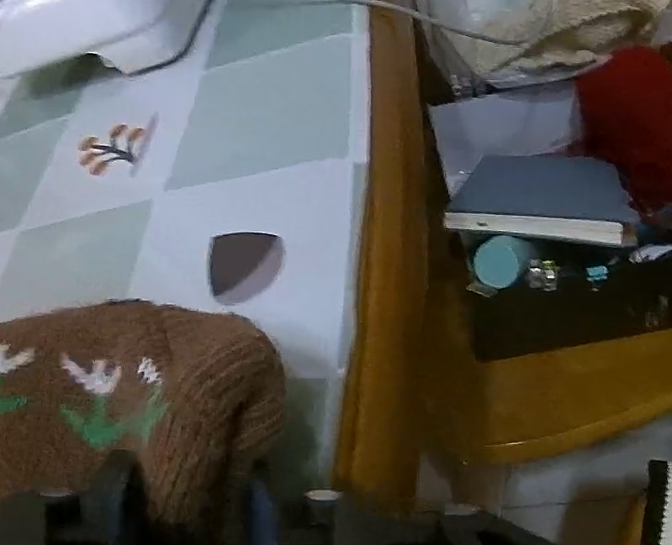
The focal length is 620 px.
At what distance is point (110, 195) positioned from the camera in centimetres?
31.7

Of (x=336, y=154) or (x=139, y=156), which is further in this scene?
(x=139, y=156)

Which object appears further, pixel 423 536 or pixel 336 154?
pixel 336 154

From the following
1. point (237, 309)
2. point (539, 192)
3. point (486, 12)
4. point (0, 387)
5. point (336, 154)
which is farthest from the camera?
point (486, 12)

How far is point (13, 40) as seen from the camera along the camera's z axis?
36.0 centimetres

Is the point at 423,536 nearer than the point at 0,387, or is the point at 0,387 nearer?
the point at 423,536

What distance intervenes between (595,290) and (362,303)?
0.329 meters

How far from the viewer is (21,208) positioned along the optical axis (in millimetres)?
339

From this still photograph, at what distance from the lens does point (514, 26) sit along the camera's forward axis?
57.9cm

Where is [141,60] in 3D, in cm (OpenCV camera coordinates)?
(-12.1, -14.1, 37.4)

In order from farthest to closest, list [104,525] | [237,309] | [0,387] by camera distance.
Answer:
[237,309], [0,387], [104,525]

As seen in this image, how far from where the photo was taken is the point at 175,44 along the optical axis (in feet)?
1.223

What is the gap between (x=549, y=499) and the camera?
89.9 cm

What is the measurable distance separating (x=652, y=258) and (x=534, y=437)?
188 mm

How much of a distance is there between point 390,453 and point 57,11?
1.072ft

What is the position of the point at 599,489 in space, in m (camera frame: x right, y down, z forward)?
(0.432, 0.324, 0.872)

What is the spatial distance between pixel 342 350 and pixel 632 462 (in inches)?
33.21

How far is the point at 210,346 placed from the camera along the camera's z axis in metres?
0.133

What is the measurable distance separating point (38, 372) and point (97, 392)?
0.023 meters

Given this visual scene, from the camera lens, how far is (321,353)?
0.717 ft

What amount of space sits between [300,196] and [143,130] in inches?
5.17

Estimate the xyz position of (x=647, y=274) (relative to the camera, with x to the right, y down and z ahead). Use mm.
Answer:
(262, -2, 469)

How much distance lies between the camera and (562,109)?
0.616m
